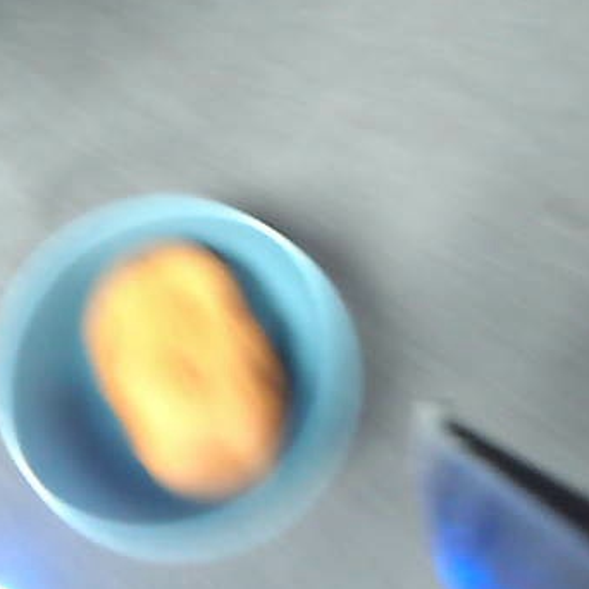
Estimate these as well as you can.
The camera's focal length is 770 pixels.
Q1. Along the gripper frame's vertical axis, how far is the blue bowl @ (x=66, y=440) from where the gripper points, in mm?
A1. Move 85 millimeters down.

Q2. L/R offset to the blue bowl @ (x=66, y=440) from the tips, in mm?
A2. Maybe 47 millimeters left.

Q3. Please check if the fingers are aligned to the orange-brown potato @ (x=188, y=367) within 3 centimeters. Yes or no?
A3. No.

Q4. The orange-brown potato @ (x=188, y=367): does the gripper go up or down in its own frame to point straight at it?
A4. Go down.

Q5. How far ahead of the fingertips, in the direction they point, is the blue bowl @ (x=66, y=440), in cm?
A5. Around 12.8 centimeters to go.

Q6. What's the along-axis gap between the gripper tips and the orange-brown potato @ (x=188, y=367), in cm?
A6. I'd say 11.6 centimeters.

